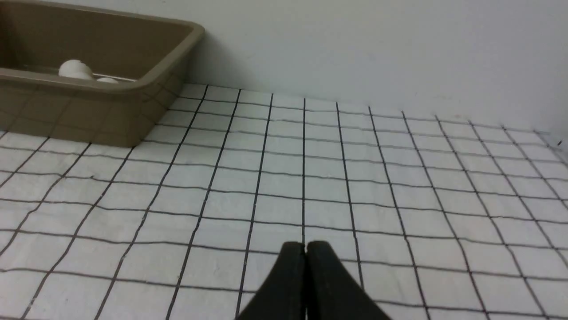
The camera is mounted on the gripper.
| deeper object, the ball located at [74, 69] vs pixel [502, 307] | The ball located at [74, 69] |
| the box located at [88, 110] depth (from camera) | 41.2 cm |
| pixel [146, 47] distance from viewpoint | 55.8 cm |
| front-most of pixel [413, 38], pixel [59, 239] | Pixel [59, 239] |
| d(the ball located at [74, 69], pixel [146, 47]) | 9.7 cm |
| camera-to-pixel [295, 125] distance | 53.3 cm |
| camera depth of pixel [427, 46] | 53.8 cm |
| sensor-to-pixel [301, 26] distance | 53.8 cm |
